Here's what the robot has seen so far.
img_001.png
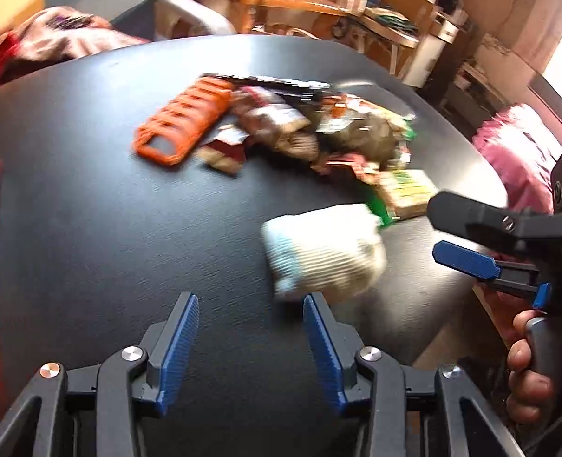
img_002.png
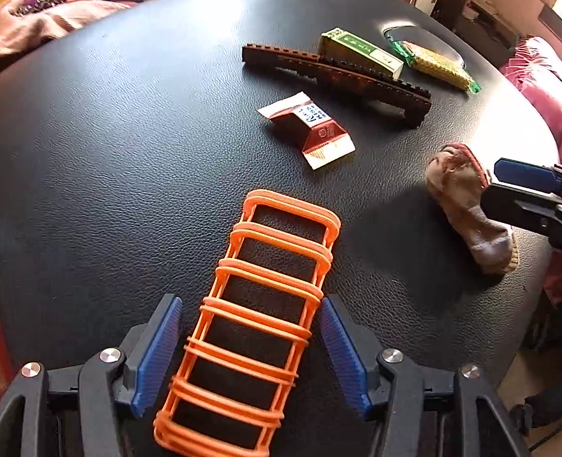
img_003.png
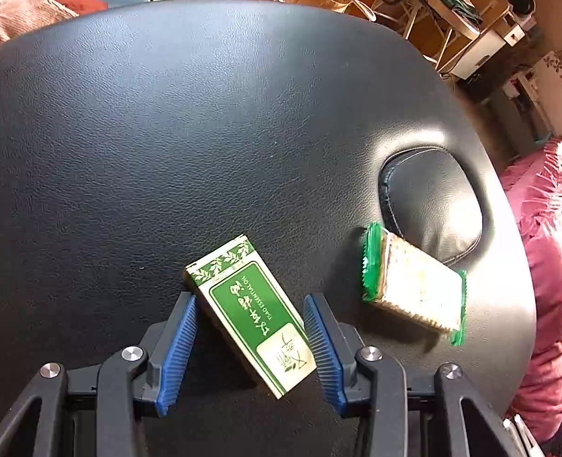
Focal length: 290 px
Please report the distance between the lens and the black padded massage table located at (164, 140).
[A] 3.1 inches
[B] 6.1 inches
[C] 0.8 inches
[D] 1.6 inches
B

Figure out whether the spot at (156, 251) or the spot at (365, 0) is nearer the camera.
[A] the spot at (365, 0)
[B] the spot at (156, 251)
B

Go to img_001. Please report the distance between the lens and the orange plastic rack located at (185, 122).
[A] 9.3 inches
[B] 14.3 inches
A

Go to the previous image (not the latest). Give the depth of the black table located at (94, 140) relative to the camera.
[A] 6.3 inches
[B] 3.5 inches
A

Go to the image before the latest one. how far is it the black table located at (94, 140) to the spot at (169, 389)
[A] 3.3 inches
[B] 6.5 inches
B

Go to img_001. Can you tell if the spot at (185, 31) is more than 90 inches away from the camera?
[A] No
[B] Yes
A

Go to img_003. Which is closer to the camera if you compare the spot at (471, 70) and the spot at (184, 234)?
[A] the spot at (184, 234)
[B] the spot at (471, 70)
A

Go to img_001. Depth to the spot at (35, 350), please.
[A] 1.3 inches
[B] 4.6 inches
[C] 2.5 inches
B

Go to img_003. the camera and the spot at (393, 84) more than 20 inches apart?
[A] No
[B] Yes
A

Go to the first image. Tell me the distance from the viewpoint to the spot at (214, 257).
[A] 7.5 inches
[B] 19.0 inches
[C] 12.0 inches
A

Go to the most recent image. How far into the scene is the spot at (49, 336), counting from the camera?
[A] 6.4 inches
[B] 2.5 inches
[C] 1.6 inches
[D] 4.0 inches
D

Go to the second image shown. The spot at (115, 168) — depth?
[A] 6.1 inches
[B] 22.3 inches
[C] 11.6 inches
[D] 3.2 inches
A

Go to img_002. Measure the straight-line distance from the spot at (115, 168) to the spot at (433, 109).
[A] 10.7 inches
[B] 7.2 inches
A

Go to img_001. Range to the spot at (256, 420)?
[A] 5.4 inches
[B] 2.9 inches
A

